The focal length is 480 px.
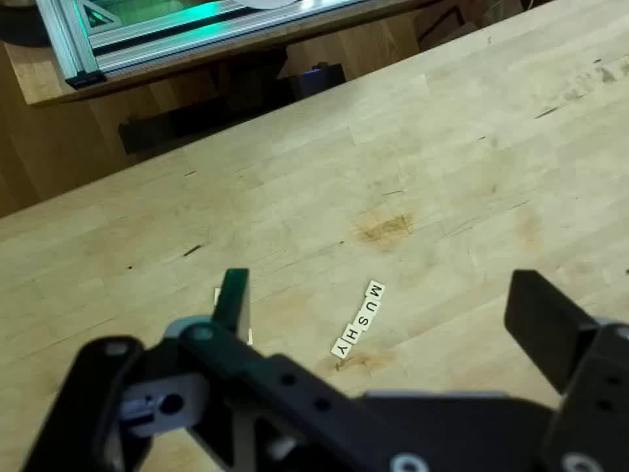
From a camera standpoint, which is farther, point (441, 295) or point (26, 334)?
point (441, 295)

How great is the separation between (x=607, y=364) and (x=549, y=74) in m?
0.57

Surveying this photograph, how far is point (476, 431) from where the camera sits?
8.8cm

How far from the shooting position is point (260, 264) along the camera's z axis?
52.7 cm

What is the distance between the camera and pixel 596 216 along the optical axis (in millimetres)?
614

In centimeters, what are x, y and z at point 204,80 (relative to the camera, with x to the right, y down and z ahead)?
(-31.1, -43.9, 134.3)

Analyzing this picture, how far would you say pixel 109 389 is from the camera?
92 mm

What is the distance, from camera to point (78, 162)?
1.29 metres

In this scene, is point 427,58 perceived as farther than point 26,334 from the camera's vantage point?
Yes

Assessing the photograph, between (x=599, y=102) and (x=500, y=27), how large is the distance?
6.13 inches

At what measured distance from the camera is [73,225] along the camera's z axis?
1.582 ft

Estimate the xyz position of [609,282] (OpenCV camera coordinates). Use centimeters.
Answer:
(36.7, 5.8, 62.5)

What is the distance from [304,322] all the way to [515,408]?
457 millimetres

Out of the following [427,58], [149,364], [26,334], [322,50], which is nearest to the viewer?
[149,364]

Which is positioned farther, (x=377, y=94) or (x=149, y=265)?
(x=377, y=94)

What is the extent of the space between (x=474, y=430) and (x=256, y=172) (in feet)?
1.48

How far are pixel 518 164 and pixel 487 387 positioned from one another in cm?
27.1

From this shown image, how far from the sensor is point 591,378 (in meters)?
0.10

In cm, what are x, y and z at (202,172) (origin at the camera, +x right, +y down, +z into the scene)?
(-12.0, -6.8, 50.6)

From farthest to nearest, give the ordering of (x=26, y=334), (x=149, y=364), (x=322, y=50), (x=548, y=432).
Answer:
(x=322, y=50) > (x=26, y=334) > (x=149, y=364) > (x=548, y=432)

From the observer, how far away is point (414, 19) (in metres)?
1.46

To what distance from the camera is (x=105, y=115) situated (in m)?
1.30

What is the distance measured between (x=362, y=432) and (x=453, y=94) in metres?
0.54
